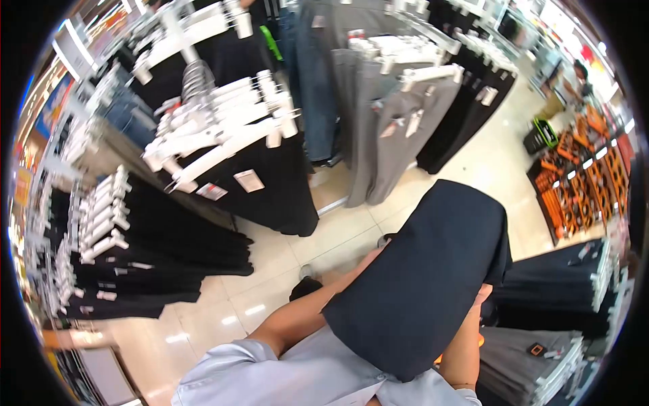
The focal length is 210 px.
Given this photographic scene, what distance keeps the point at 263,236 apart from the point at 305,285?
731mm

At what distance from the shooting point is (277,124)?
352 millimetres

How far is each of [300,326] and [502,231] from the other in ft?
1.20

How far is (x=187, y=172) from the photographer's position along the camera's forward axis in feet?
1.07

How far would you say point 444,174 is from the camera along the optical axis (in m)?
1.54

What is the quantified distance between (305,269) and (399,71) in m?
1.22

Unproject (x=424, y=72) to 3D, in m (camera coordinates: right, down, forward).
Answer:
(0.240, -0.321, 0.389)

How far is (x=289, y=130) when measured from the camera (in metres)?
0.38

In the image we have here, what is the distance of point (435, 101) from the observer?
1.722 feet

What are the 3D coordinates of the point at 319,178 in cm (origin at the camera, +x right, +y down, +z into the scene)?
(-4.4, -17.9, 148.2)

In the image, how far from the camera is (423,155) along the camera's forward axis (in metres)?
1.33

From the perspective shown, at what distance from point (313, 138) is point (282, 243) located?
2.390 ft

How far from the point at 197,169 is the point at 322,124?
83.5 cm

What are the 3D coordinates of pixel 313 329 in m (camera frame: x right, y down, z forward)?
(-0.024, 0.247, 0.356)

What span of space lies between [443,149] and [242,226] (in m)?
1.52

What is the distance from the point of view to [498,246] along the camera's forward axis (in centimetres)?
19.1

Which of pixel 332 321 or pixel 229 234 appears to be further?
pixel 229 234

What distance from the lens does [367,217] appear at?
1.47 metres

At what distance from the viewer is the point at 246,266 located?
51.67 inches
